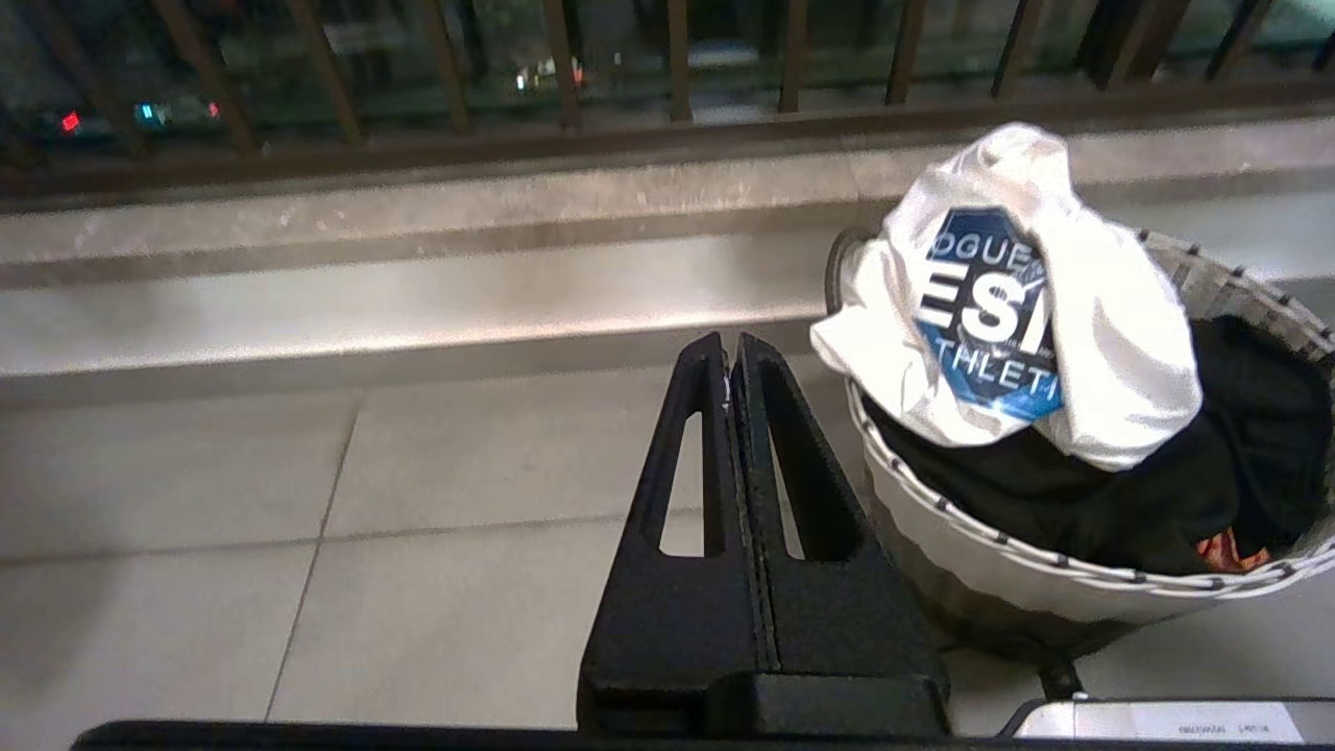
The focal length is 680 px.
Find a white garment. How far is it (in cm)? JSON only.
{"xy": [1114, 316], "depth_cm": 44.2}
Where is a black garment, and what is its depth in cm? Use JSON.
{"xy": [1129, 517], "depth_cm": 48.4}
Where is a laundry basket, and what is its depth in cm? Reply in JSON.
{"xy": [1026, 601], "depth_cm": 50.4}
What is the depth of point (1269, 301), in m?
0.56
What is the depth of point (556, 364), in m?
0.98
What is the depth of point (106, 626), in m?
0.79
